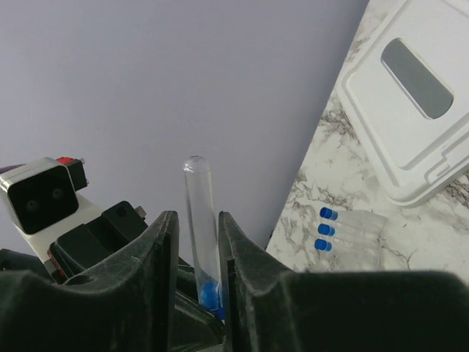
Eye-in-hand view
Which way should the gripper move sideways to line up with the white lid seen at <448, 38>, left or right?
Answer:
right
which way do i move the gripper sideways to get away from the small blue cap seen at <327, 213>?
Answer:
left
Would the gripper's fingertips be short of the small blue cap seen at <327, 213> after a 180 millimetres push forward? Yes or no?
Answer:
No
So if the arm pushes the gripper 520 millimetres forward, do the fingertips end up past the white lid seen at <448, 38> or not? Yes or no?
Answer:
Yes
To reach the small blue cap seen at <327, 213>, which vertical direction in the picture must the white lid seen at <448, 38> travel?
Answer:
down
